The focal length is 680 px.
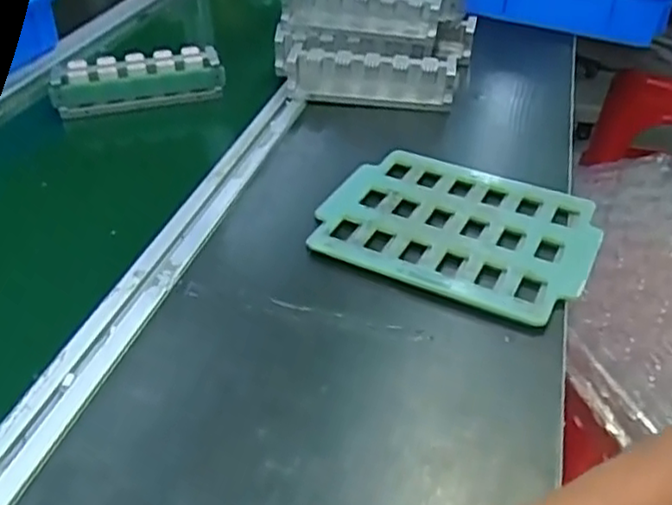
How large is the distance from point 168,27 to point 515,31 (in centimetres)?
62.4

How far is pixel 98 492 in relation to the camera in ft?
1.294

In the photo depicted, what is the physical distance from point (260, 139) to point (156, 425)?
374 millimetres

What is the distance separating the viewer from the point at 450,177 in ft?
2.099

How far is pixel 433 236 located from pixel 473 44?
427 millimetres

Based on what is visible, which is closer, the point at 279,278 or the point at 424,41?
the point at 279,278

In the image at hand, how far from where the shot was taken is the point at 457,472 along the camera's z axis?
1.336ft

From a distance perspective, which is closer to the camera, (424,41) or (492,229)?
(492,229)

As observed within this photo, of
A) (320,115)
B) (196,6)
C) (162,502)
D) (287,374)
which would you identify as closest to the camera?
(162,502)

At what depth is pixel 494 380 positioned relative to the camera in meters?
0.462

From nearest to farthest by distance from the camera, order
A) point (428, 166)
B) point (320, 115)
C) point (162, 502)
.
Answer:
point (162, 502)
point (428, 166)
point (320, 115)

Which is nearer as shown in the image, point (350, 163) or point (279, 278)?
point (279, 278)

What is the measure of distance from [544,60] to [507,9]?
3.92 inches

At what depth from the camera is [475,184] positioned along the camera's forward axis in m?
0.625

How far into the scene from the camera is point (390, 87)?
788mm

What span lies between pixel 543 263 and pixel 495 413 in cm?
15.5

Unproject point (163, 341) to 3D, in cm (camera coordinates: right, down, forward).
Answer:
(-12.5, 6.5, 49.3)

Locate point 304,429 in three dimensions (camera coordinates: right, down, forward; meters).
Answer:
(-0.020, 0.110, 0.426)

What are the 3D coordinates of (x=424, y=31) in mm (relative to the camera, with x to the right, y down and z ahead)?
(107, -267, 824)

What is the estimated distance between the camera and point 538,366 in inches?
18.34

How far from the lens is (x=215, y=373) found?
0.472m

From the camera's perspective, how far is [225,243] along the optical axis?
0.577 metres

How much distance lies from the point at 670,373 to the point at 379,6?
1.763ft
